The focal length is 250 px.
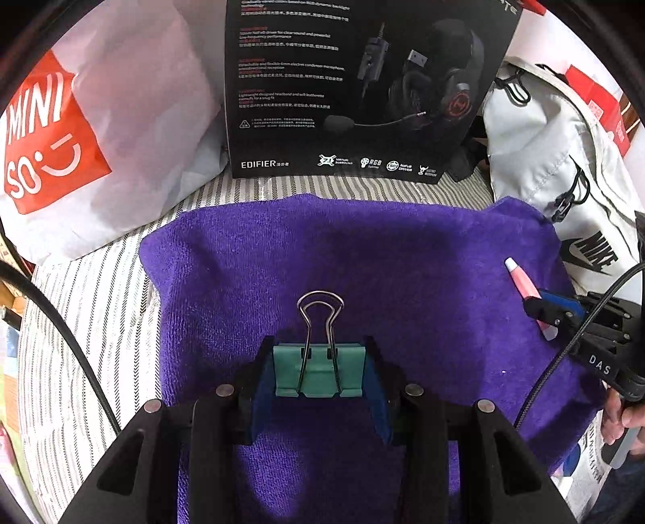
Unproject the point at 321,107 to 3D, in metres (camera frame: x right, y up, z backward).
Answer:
(0.002, 0.124, -0.147)

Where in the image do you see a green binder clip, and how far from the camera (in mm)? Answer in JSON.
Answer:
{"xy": [319, 369], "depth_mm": 107}

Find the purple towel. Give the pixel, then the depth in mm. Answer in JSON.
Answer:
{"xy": [363, 262], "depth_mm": 156}

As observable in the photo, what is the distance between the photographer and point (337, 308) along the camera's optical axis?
0.459 feet

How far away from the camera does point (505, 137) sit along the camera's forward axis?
0.18 metres

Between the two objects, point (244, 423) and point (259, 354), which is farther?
point (259, 354)

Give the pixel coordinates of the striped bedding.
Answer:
[101, 306]

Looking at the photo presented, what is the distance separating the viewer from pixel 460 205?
226 millimetres

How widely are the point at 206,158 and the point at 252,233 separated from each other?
9.5 cm

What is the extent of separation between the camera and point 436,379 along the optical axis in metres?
0.13

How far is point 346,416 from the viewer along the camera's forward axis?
0.11 metres

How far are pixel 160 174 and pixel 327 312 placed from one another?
14.1 cm

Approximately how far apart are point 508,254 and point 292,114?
223 millimetres

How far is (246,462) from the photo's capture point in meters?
0.09

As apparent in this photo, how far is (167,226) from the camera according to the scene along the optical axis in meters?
0.12

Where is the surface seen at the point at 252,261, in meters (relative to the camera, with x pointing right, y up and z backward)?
(-0.037, 0.010, -0.135)

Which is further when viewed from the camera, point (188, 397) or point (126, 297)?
point (126, 297)

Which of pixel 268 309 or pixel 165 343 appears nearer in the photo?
pixel 165 343

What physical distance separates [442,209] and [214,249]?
0.15 metres

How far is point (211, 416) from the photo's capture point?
0.205 ft

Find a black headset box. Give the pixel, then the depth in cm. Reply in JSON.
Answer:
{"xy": [355, 89], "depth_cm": 13.5}
